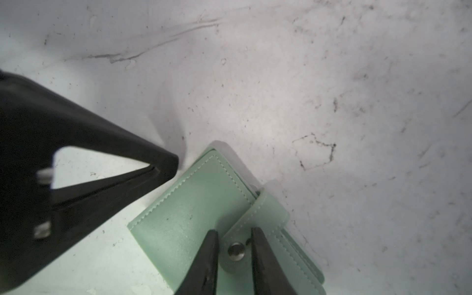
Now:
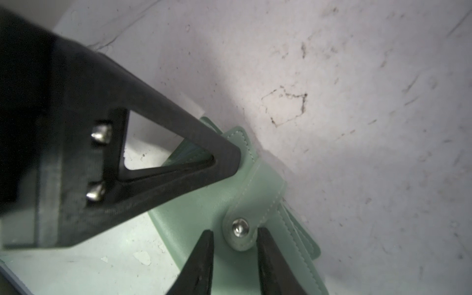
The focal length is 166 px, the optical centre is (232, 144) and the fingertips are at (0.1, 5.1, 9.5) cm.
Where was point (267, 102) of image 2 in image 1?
[297, 146]
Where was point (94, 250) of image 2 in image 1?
[79, 280]
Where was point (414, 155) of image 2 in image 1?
[425, 212]
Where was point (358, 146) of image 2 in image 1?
[378, 198]
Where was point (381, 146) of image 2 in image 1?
[397, 201]
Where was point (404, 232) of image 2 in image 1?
[413, 281]
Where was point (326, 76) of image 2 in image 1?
[354, 131]
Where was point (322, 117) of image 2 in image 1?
[348, 167]
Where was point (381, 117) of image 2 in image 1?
[399, 175]
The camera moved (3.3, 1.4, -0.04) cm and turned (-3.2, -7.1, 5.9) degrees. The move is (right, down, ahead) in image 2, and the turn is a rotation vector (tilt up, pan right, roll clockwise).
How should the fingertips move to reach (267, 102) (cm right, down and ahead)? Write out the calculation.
In image 1: (297, 146)
Lens distortion: small
Without the rotation = (297, 146) rotated by (3.2, 7.1, -5.9) degrees = (322, 128)
Disparity in x = 322 - 267 = 55 px
Pixels from centre = 322 - 232 = 90 px
Depth = (focal length * move right - pixels from centre * move ahead) / disparity = (166 * 3.3 - 90 * (-0.04)) / 55 = (547.8 - (-3.6)) / 55 = 551.4 / 55 = 10.0 cm
Right of the camera ~ 2.1 cm
Down from the camera ~ -2.3 cm
Offset = (right, down, depth) - fingertips = (2.1, -2.3, 10.0) - (0.1, 5.1, 9.5) = (2.0, -7.4, 0.5) cm
If I closed now, would that point be between the fingertips? no
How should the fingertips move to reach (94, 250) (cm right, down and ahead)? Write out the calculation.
In image 1: (79, 280)
Lens distortion: small
Without the rotation = (79, 280) rotated by (3.2, 7.1, -5.9) degrees = (130, 266)
Disparity in x = 130 - 94 = 36 px
Pixels from centre = 130 - 232 = -102 px
Depth = (focal length * move right - pixels from centre * move ahead) / disparity = (166 * 3.3 - (-102) * (-0.04)) / 36 = (547.8 - 4.08) / 36 = 543.72 / 36 = 15.1 cm
Right of the camera ~ -12.6 cm
Down from the camera ~ 9.0 cm
Offset = (right, down, depth) - fingertips = (-12.6, 9.0, 15.1) - (0.1, 5.1, 9.5) = (-12.7, 3.9, 5.6) cm
If I closed now, would that point be between the fingertips? no
